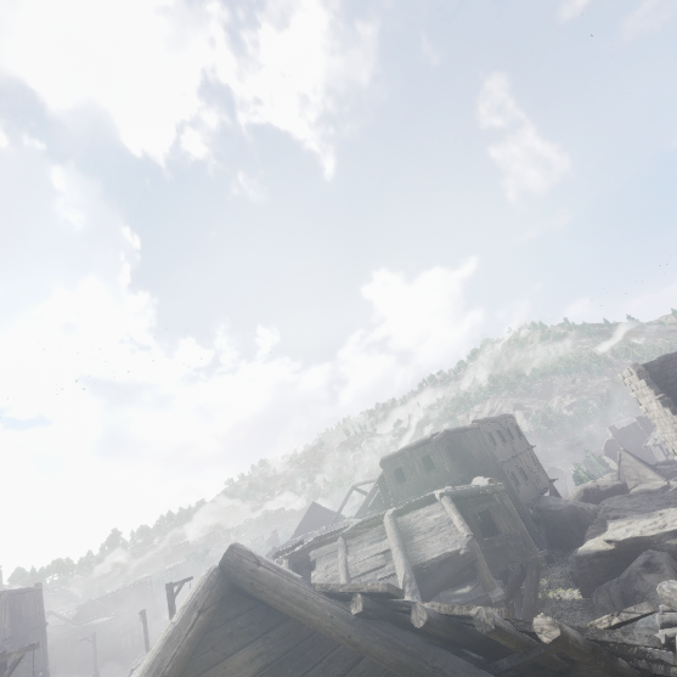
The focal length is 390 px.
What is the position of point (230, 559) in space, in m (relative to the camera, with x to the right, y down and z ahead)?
(-1.48, 3.03, 5.49)

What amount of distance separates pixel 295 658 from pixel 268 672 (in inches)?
20.3

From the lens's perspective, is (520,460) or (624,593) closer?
(624,593)

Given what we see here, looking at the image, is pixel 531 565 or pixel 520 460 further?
pixel 520 460

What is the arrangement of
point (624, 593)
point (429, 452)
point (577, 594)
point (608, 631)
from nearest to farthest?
point (608, 631) → point (624, 593) → point (577, 594) → point (429, 452)

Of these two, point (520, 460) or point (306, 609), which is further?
point (520, 460)

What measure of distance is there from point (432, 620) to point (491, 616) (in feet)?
2.74

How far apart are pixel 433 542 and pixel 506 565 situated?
3.52 m

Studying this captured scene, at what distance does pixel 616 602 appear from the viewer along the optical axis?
1483 cm

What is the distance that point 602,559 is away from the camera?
16.4 m

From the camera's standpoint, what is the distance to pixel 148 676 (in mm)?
4401

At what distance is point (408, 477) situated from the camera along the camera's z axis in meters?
26.6

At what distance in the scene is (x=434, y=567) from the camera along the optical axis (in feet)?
43.8

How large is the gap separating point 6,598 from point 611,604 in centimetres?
3731

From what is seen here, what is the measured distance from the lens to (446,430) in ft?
90.7

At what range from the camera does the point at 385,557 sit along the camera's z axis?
569 inches

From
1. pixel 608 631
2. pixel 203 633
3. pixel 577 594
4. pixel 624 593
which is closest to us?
pixel 608 631

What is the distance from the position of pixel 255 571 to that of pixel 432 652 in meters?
2.42

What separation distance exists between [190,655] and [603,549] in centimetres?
1794

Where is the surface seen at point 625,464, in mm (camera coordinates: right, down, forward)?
(29446, 12969, 40242)

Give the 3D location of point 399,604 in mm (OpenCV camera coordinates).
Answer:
(782, 3399, 5120)

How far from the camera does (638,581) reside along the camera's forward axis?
14233 mm

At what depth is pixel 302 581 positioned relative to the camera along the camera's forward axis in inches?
215
